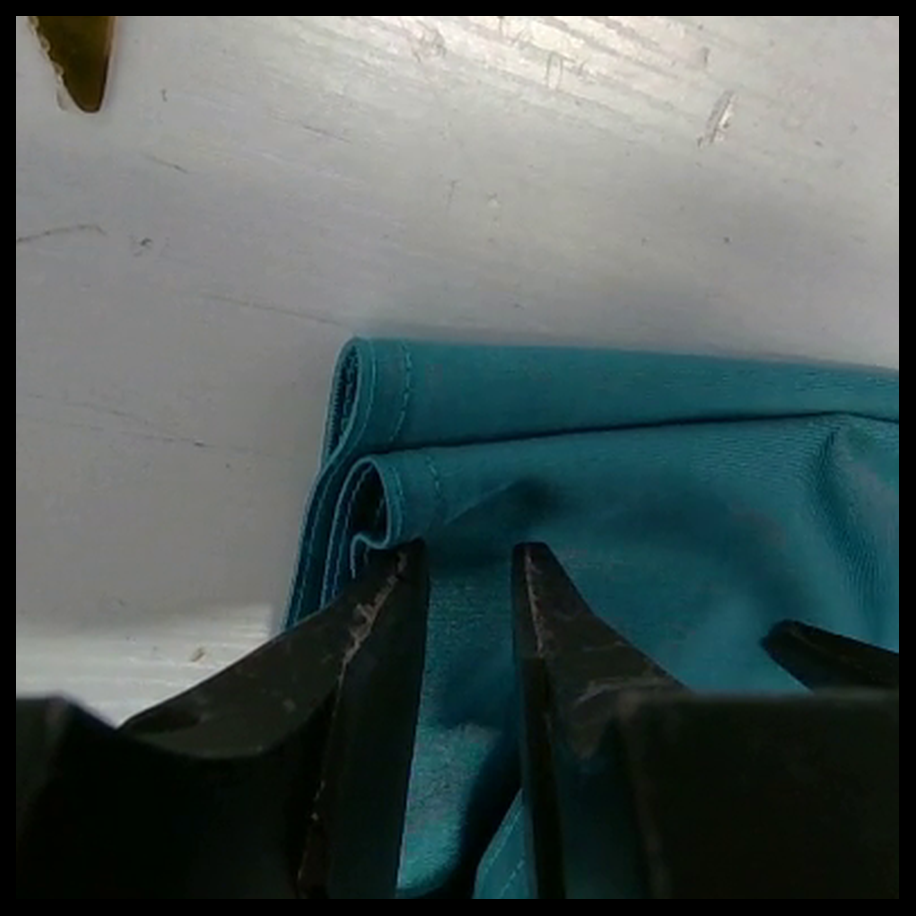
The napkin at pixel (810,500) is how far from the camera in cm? 17
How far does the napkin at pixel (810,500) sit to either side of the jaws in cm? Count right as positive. 6
